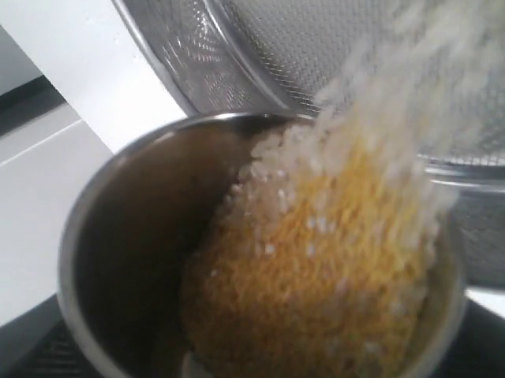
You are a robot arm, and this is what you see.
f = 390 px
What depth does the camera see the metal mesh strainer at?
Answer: 7.3 in.
